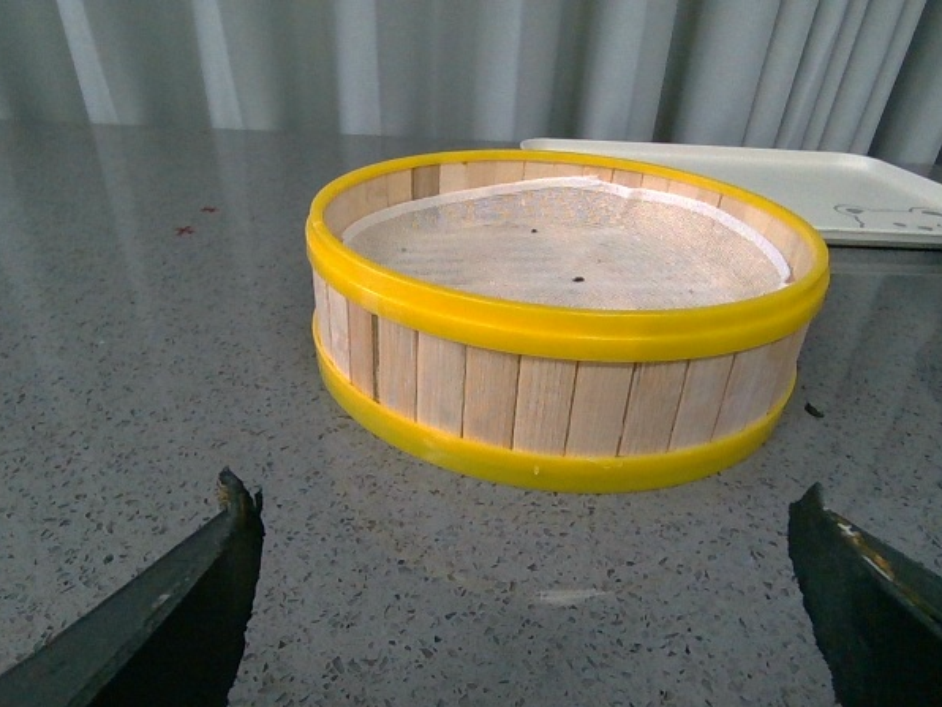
Operator: whats the distance gripper tips -> the steamer basket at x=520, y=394
(in m)
Robot: 0.101 metres
